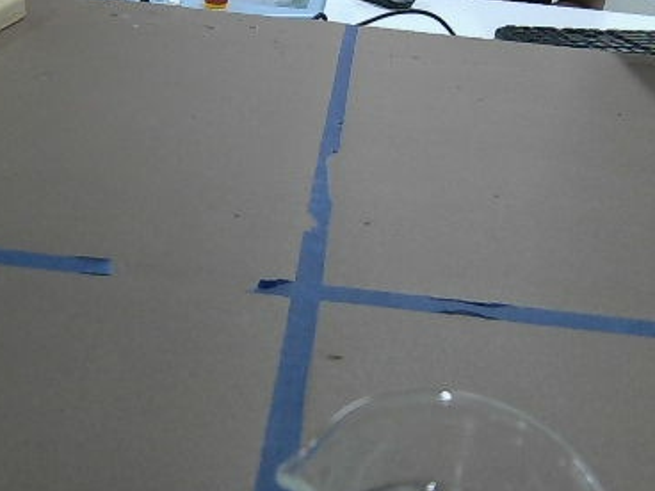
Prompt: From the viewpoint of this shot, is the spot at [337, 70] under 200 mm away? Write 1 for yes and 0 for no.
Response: 0

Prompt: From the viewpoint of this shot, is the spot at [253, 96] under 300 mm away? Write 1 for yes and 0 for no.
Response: 0

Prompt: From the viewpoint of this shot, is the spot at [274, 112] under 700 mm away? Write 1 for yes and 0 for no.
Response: 1

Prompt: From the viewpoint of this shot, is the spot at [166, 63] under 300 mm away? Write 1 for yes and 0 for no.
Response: 0

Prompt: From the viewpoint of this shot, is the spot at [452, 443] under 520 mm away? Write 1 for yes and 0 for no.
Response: 1

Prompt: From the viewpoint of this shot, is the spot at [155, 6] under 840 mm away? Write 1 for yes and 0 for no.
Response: 1

